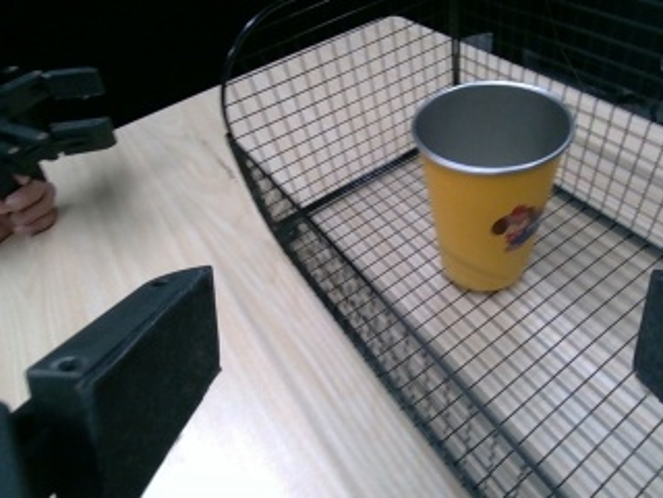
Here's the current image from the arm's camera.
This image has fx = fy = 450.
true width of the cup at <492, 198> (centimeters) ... 6.8
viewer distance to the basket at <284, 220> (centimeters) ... 37.2
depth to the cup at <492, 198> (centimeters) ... 23.0
